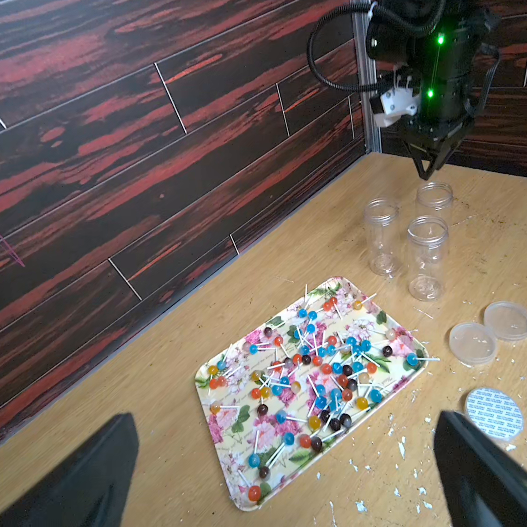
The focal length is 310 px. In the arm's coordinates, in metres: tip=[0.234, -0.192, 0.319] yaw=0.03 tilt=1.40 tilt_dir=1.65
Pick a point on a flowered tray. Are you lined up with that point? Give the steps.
Flowered tray: at (233, 491)
Going straight down, the gripper lands: below the picture
Offset right in the picture ~ -0.141 m
Offset up in the picture ~ 0.086 m
Picture right, in the arm's axes = (cos(yaw), sin(yaw)) = (cos(0.03), sin(0.03)) = (1.000, 0.030)
Picture up, in the arm's axes = (-sin(yaw), cos(yaw)) = (-0.030, 1.000)
Move = offset right * picture right + offset up * picture up = -0.141 * (1.000, 0.030) + 0.086 * (-0.030, 1.000) = (-0.144, 0.082) m
Target = tip + move = (0.234, -0.192) + (-0.144, 0.082) = (0.090, -0.110) m
Length of the move = sqrt((-0.144)**2 + 0.082**2) = 0.166 m
Lined up (within 0.02 m)? 0.166 >= 0.02, so no
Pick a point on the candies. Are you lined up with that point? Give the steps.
Candies: at (322, 402)
Going straight down, the gripper lands: below the picture
Offset right in the picture ~ -0.025 m
Offset up in the picture ~ 0.169 m
Picture right, in the arm's axes = (cos(yaw), sin(yaw)) = (cos(0.03), sin(0.03)) = (1.000, 0.030)
Picture up, in the arm's axes = (-sin(yaw), cos(yaw)) = (-0.030, 1.000)
Move = offset right * picture right + offset up * picture up = -0.025 * (1.000, 0.030) + 0.169 * (-0.030, 1.000) = (-0.030, 0.168) m
Target = tip + move = (0.234, -0.192) + (-0.030, 0.168) = (0.204, -0.024) m
Length of the move = sqrt((-0.030)**2 + 0.168**2) = 0.171 m
Lined up (within 0.02 m)? 0.171 >= 0.02, so no
